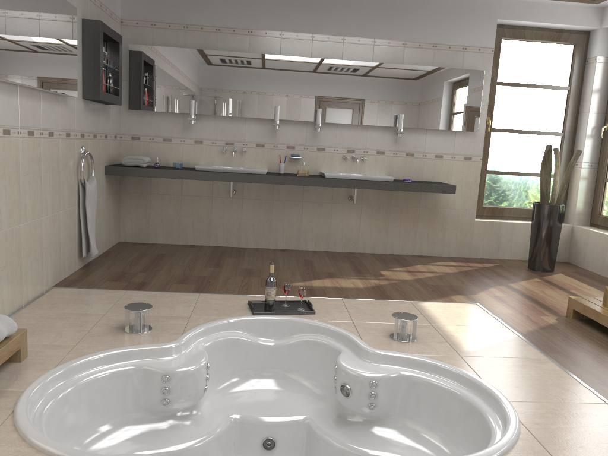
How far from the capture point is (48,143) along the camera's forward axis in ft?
11.3

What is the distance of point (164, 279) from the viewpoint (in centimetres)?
397

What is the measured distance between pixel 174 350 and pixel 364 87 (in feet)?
11.1

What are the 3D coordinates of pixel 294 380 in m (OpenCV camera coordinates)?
(-0.06, 0.92, 3.17)

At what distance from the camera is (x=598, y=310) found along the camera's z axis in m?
3.36

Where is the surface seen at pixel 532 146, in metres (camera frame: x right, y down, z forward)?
(2.44, -0.86, 5.62)

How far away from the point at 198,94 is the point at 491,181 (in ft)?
10.4

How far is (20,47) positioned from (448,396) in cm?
286

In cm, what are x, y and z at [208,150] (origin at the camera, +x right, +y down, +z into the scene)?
(-95, -76, 520)

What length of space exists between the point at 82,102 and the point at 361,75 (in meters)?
2.55

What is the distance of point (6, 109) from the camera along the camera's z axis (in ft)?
9.41

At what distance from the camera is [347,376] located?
2.69m

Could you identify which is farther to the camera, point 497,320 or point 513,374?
point 497,320

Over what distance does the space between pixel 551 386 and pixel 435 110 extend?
10.9ft

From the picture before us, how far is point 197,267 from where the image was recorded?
4.42 m

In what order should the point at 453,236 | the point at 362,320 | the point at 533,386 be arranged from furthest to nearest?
the point at 453,236
the point at 362,320
the point at 533,386

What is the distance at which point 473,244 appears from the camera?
5.55 meters

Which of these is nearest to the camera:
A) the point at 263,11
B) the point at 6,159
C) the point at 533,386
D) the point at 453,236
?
the point at 533,386

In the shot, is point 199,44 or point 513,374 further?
point 199,44

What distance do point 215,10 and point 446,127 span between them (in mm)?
2507

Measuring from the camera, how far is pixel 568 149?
562 centimetres

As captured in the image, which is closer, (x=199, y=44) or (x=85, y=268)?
(x=85, y=268)

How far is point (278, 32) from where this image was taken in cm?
507
